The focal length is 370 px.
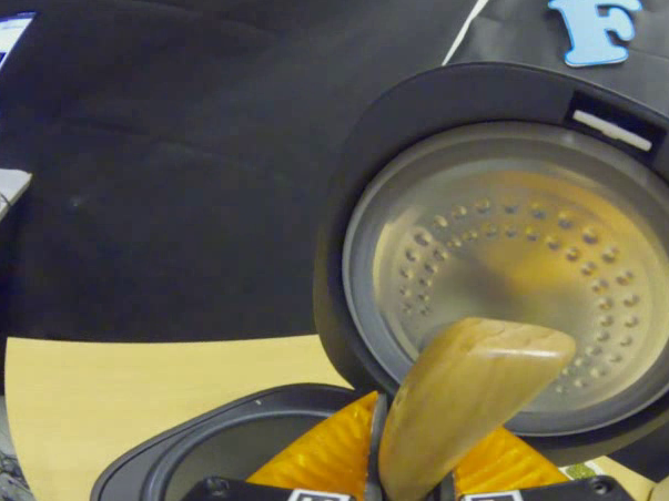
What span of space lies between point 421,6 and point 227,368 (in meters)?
1.036

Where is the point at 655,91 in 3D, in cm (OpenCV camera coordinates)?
(71.7, -44.6, 49.5)

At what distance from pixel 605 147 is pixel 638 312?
8.1cm

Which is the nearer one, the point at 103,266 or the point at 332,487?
the point at 332,487

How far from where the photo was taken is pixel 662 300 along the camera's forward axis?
0.328 feet

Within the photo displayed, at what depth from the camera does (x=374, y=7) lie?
29.71 inches

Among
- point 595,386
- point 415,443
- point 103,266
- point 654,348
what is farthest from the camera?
point 103,266

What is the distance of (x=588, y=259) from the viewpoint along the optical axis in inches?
4.69

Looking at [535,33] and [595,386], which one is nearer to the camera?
[595,386]

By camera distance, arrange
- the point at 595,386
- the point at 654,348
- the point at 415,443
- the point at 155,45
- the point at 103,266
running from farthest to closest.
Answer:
the point at 103,266 > the point at 155,45 > the point at 595,386 > the point at 654,348 > the point at 415,443

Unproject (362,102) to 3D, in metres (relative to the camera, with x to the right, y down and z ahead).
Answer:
(0.051, -0.390, 0.770)

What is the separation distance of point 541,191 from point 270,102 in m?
0.857

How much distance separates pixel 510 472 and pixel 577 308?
8.6 centimetres

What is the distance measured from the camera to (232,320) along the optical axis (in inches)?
33.84

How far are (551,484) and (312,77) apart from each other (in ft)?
3.100

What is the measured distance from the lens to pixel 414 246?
170 mm

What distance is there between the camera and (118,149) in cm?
73.6

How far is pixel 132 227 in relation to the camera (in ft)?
2.719

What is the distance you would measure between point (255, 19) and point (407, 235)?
3.227ft

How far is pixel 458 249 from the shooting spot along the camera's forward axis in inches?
6.18

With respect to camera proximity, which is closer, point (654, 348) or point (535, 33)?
point (654, 348)

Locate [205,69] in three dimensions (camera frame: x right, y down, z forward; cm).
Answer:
(-36.5, -53.2, 78.6)

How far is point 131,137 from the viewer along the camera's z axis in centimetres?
74.9
